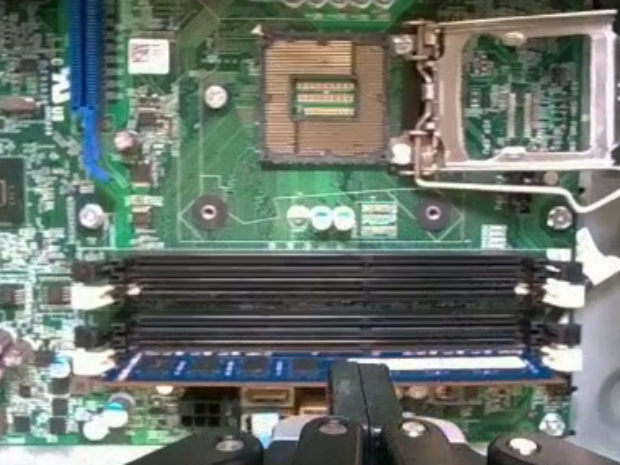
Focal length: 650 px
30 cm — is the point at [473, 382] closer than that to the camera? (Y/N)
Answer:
Y.
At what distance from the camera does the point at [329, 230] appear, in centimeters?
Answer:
Depth: 21.8 cm.
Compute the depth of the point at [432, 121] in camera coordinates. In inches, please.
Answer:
Estimated at 8.2 in.
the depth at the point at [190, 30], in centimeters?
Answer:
21.0 cm from the camera.
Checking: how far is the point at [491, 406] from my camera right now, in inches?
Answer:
9.0 in or so.
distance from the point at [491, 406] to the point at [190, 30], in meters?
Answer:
I get 0.164 m.
